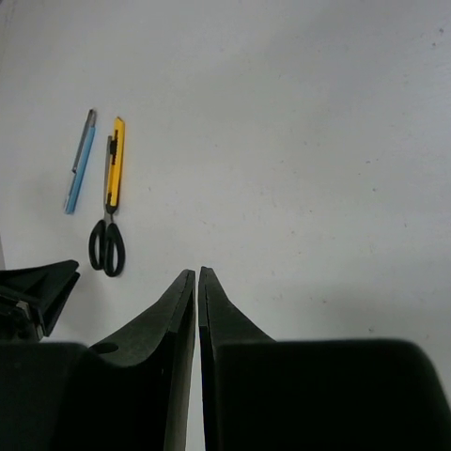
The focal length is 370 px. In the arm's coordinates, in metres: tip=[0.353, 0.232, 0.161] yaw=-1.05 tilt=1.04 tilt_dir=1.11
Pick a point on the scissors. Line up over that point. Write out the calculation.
Scissors: pixel (108, 247)
Going straight down, the gripper lands at: (343, 244)
Offset right in the picture: about -0.269 m
Offset up in the picture: about -0.021 m
Picture right, in the arm's axes = (cos(yaw), sin(yaw)) = (cos(-1.05), sin(-1.05)) = (0.498, -0.867)
Picture up, in the arm's axes = (-sin(yaw), cos(yaw)) = (0.867, 0.498)
Move = offset right * picture right + offset up * picture up = -0.269 * (0.498, -0.867) + (-0.021) * (0.867, 0.498) = (-0.152, 0.223) m
Target = tip + move = (0.353, 0.232) + (-0.152, 0.223) = (0.201, 0.455) m
Distance to move = sqrt((-0.152)^2 + 0.223^2) = 0.270 m
Already lined up (within 0.02 m)? 0.270 >= 0.02, so no
